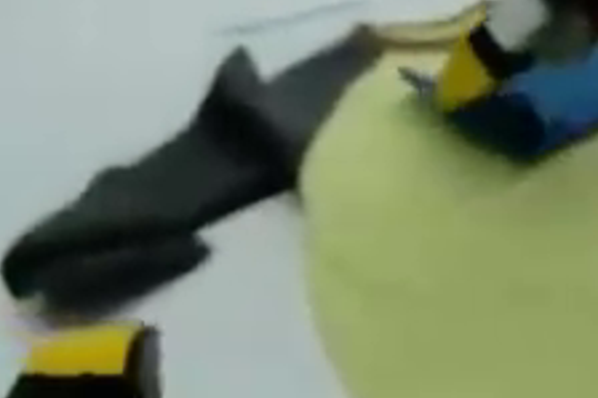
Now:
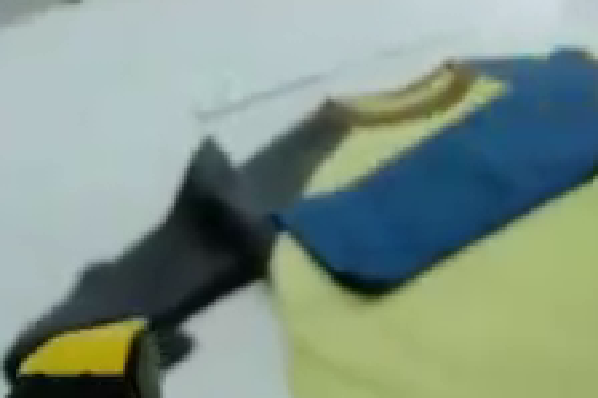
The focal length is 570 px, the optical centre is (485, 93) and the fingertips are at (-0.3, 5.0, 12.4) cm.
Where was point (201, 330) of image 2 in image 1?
[221, 238]
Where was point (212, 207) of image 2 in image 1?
[240, 116]
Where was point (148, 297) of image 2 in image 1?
[166, 202]
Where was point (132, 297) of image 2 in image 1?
[149, 202]
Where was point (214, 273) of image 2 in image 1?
[239, 182]
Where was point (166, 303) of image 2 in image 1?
[185, 208]
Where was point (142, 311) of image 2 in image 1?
[159, 216]
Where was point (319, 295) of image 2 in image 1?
[345, 212]
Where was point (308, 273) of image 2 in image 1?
[335, 190]
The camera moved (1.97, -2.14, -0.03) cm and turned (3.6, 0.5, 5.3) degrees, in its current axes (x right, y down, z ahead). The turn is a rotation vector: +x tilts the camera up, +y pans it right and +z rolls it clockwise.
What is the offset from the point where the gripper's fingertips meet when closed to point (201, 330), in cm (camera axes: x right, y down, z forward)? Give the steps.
Match in image 1: (221, 238)
Lens distortion: too large to triangulate
Estimated depth ≈ 25.0 cm
Right of the camera ≈ -14.7 cm
Down from the camera ≈ 12.3 cm
From the fingertips = (right, down, depth) − fingertips = (-14.7, 12.3, 25.0) − (-0.3, 5.0, 12.4) = (-14.4, 7.3, 12.6) cm
Between the fingers? no
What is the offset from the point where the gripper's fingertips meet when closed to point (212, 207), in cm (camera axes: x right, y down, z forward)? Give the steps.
Match in image 1: (240, 116)
Lens distortion: too large to triangulate
Estimated depth ≈ 30.3 cm
Right of the camera ≈ -16.1 cm
Down from the camera ≈ 6.7 cm
From the fingertips = (right, down, depth) − fingertips = (-16.1, 6.7, 30.3) − (-0.3, 5.0, 12.4) = (-15.8, 1.7, 17.9) cm
Between the fingers? no
